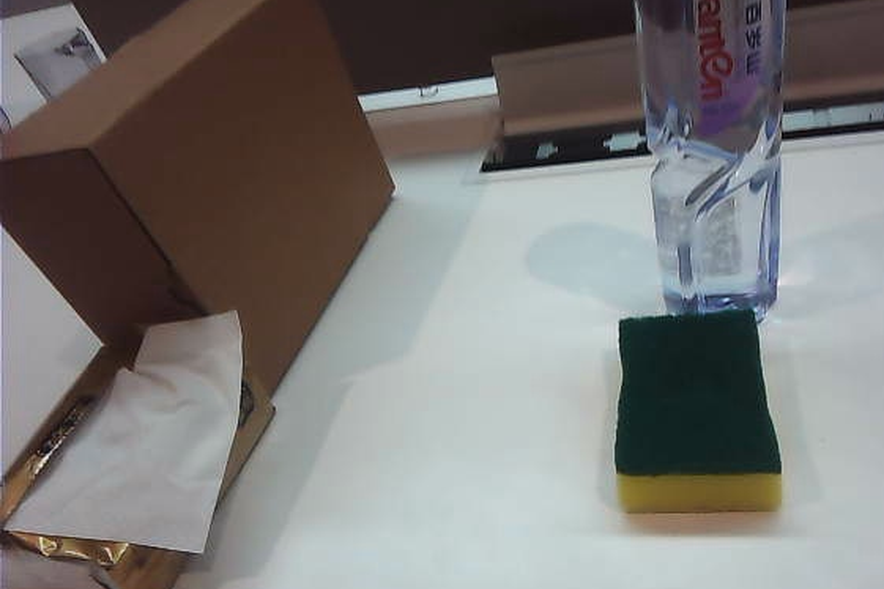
[INFO] the yellow sponge real width: 0.07m.
[INFO] the upright brown cardboard box distance from lens: 0.39m.
[INFO] the gold tissue pack z-depth: 0.34m.
